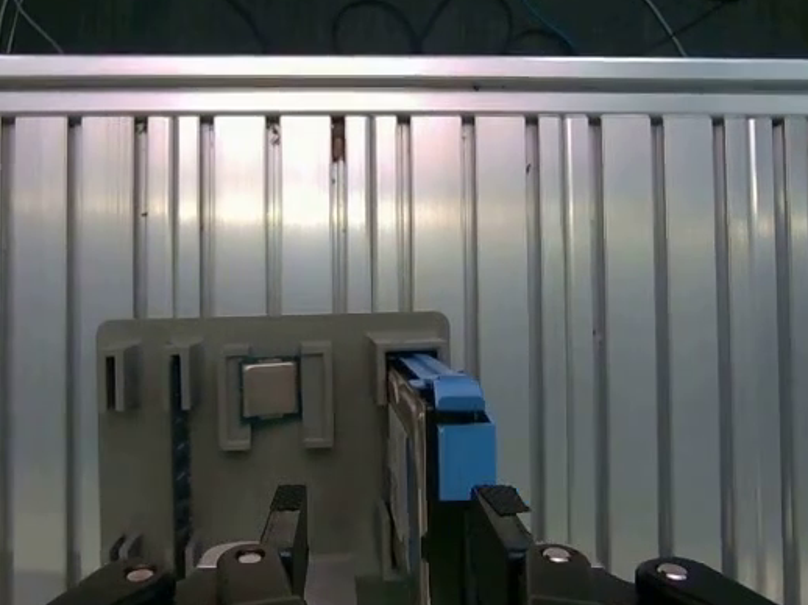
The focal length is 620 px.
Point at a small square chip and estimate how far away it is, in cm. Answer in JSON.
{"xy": [269, 389], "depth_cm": 35.3}
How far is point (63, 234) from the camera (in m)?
0.370
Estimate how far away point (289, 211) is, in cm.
37.4
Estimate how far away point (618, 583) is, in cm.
11.0
